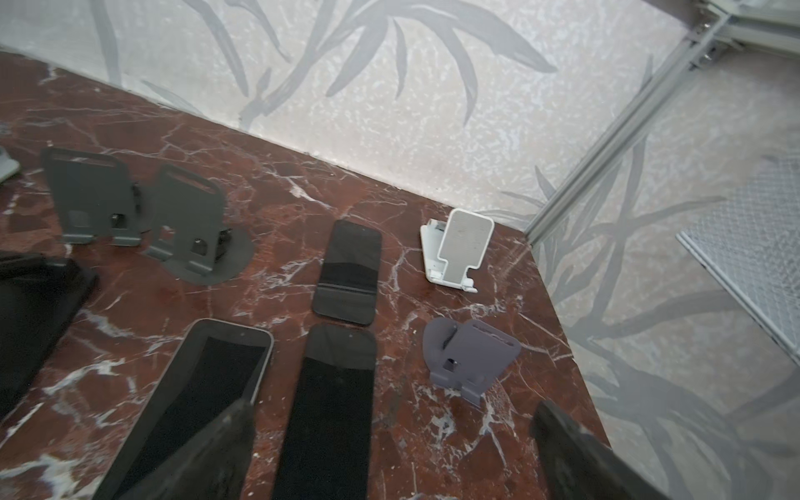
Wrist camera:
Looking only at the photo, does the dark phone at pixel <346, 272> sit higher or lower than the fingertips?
Higher

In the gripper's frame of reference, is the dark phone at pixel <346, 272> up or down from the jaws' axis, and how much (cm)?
9.1 centimeters down

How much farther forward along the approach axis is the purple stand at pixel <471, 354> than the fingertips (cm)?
~14.1 centimeters

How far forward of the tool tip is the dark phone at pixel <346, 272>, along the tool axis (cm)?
~24.1 centimeters

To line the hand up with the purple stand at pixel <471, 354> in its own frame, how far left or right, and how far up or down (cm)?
8.2 centimeters to the right, then 12.0 centimeters down

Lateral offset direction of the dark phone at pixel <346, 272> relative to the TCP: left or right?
Left

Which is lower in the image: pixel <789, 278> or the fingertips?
The fingertips

